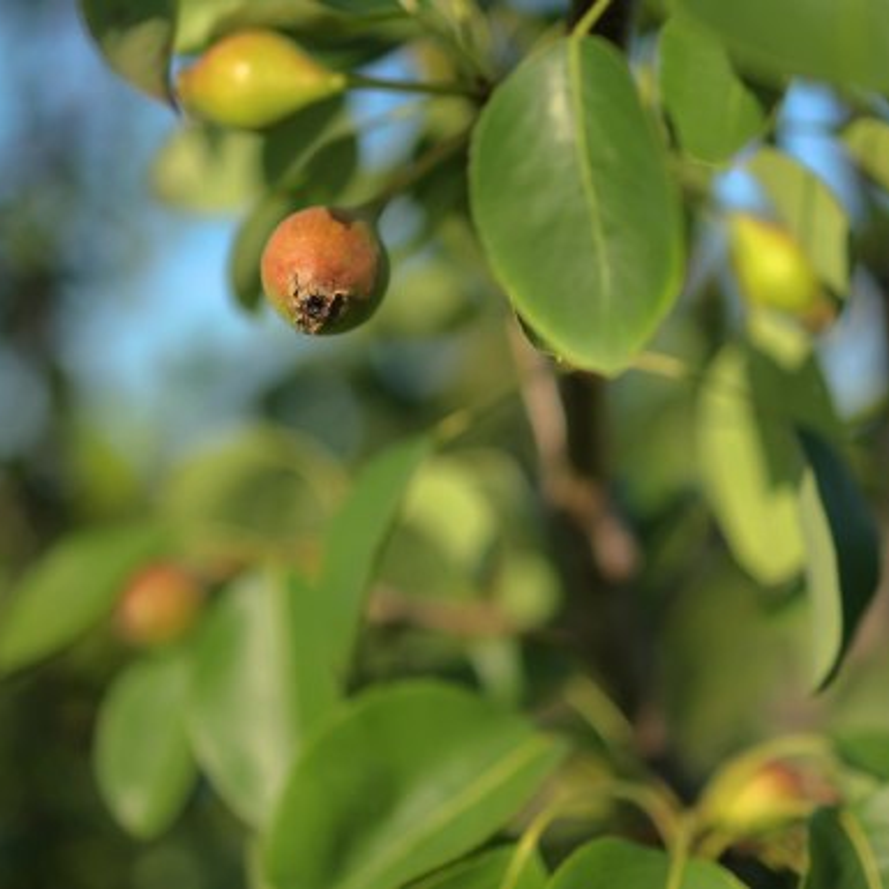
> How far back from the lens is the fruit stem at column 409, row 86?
~44.5 centimetres
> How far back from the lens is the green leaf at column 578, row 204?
~40.1 centimetres
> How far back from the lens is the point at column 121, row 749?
~58.9 centimetres
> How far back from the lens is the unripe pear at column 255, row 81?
~44.1 centimetres
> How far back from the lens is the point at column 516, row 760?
~48.2 centimetres
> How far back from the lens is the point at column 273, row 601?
~56.5 centimetres
